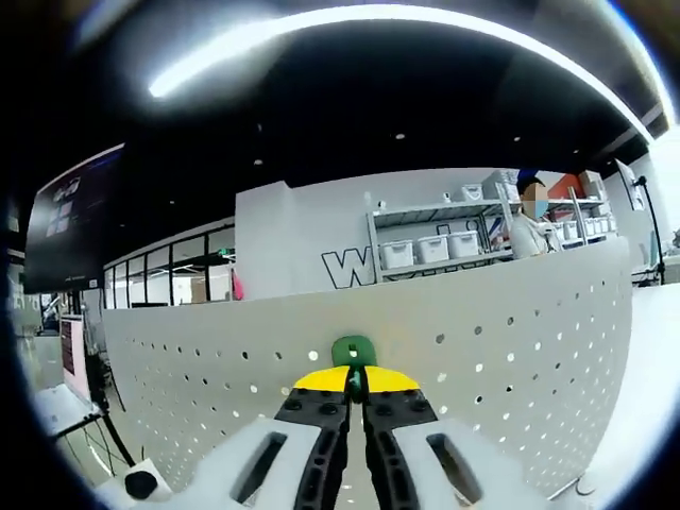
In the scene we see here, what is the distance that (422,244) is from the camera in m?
2.095

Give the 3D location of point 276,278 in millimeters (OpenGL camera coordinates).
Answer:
(-916, -214, -2578)

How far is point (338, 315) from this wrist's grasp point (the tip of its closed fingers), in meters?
0.031

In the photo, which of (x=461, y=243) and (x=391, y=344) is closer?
(x=391, y=344)

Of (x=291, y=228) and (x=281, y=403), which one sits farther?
(x=291, y=228)

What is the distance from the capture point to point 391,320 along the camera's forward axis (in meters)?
0.125

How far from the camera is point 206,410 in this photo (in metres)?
0.131

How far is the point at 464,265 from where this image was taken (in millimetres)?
2494

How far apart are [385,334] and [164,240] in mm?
5110

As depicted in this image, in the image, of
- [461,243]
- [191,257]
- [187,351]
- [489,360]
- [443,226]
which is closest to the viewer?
[489,360]

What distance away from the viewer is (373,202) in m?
2.375

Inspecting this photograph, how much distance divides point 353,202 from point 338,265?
0.808m

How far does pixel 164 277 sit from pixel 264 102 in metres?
3.949

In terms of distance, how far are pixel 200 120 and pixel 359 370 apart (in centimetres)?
250.3

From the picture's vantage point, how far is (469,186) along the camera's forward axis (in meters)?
2.227

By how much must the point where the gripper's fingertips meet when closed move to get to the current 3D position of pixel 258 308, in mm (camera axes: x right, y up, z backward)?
(-73, 24, -7)

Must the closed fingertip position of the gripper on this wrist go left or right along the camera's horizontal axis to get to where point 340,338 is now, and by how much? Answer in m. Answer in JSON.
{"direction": "left", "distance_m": 0.019}

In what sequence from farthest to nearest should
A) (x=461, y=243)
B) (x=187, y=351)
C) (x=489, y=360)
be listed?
1. (x=461, y=243)
2. (x=187, y=351)
3. (x=489, y=360)

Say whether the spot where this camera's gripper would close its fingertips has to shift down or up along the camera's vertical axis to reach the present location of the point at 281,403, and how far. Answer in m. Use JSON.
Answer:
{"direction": "down", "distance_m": 0.042}

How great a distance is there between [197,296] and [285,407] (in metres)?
4.341

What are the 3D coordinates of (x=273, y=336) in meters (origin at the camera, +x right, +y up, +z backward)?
(-0.051, -0.048, -0.132)

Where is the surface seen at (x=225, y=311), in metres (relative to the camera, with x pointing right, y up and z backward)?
(-0.090, -0.036, -0.137)

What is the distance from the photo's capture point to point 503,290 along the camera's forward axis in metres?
0.120

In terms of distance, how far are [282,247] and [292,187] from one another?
2.871 feet

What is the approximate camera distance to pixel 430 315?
0.405ft

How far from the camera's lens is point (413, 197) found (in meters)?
2.699

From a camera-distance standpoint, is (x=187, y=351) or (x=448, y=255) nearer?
(x=187, y=351)
